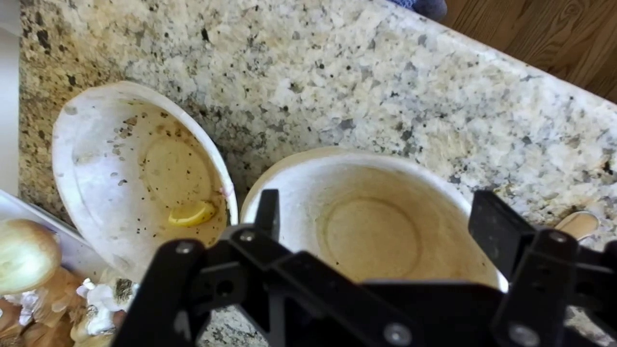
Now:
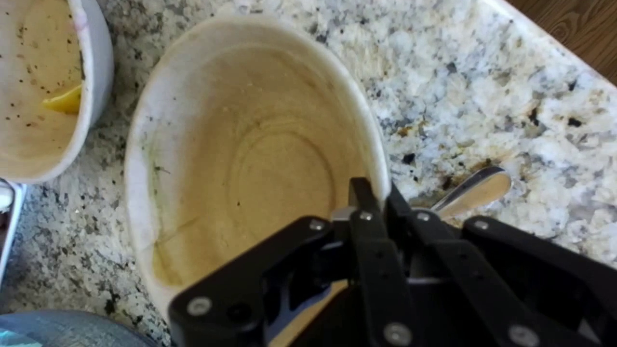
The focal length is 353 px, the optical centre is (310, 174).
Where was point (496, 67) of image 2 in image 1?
[565, 134]
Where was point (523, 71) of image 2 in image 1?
[591, 135]
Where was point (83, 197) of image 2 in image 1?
hidden
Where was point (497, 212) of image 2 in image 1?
[590, 246]
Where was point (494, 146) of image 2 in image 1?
[577, 195]
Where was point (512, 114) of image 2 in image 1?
[588, 169]
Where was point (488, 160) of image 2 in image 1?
[573, 206]
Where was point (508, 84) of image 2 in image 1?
[579, 146]
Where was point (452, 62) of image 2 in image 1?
[526, 136]
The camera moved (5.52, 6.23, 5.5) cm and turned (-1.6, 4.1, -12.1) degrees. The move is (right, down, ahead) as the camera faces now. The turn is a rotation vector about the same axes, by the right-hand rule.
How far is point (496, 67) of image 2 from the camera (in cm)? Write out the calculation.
Match in image 1: (565, 134)
Lens distortion: small
Corrected for the turn = (565, 134) rotated by (1.6, -4.1, 12.1) degrees = (532, 176)
Parallax in y = 176 − 67 = 109 px
Pixels from centre = 176 − 174 = 2 px
Depth = (focal length × move down − pixels from centre × move ahead) ÷ parallax = (353 × 6.23 − 2 × 5.5) ÷ 109 = (2199.19 − 11) ÷ 109 = 2188.19 ÷ 109 = 20.1 cm
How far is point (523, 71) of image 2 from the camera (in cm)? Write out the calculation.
Match in image 1: (591, 135)
Lens distortion: small
Corrected for the turn = (591, 135) rotated by (1.6, -4.1, 12.1) degrees = (555, 182)
Parallax in y = 182 − 71 = 111 px
Pixels from centre = 182 − 174 = 8 px
Depth = (focal length × move down − pixels from centre × move ahead) ÷ parallax = (353 × 6.23 − 8 × 5.5) ÷ 111 = (2199.19 − 44) ÷ 111 = 2155.19 ÷ 111 = 19.4 cm
